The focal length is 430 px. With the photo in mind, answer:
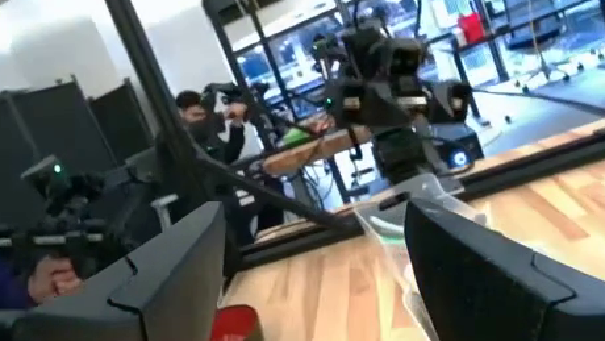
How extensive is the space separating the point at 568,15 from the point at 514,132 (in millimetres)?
1590

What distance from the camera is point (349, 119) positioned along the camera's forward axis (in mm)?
576

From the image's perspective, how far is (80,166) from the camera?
315.0 cm

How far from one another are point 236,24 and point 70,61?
1490 mm

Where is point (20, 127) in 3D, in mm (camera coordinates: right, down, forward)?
(-1961, -301, 2853)

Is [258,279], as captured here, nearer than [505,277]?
No

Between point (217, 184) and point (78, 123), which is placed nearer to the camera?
point (217, 184)

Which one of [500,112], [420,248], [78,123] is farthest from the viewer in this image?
[500,112]

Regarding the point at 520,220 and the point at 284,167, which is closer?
the point at 520,220

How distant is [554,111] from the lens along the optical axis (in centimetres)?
332.3

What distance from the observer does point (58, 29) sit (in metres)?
3.399

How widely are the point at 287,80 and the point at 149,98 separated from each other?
3423 mm

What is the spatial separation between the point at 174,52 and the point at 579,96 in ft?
10.884

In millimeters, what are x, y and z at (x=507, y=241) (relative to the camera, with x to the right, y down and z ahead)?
(40, 14, 85)

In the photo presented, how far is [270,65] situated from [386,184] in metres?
3.417

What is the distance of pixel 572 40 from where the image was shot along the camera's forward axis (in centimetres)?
396.6

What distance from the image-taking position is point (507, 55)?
158.23 inches

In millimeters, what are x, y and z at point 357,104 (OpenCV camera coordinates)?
(72, -87, 567)

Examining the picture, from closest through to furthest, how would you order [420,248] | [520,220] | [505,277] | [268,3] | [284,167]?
1. [505,277]
2. [420,248]
3. [520,220]
4. [284,167]
5. [268,3]

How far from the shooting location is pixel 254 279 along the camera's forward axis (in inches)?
30.23

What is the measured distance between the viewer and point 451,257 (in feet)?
0.305

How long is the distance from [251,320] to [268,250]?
31.5 cm

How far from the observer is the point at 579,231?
1.773 feet
